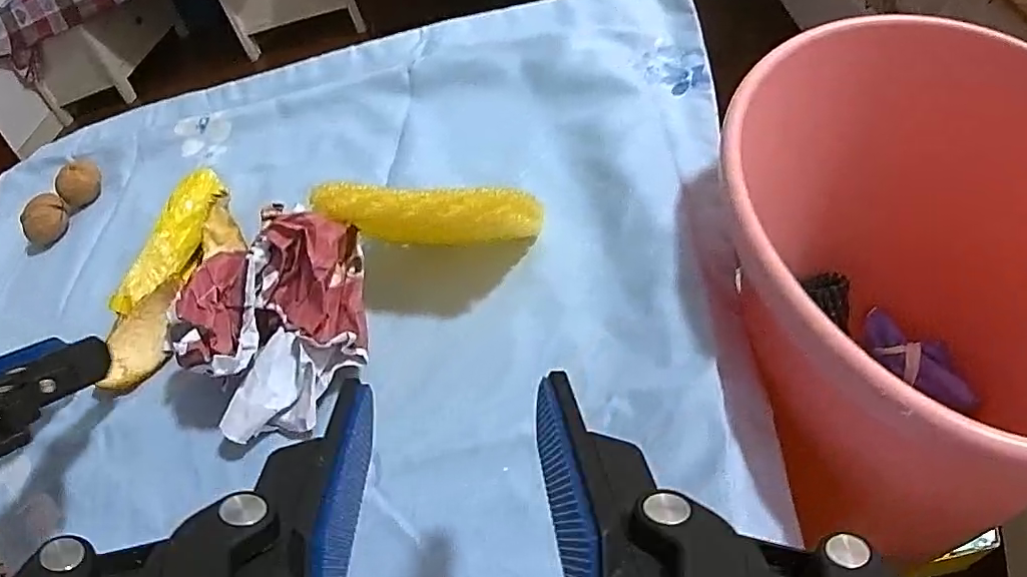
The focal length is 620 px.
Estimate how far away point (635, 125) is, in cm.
26.6
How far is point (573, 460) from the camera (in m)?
0.092
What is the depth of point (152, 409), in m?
0.241
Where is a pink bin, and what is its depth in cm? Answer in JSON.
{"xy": [926, 168], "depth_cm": 25.3}
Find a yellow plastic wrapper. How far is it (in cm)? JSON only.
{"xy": [497, 213], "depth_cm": 21.9}
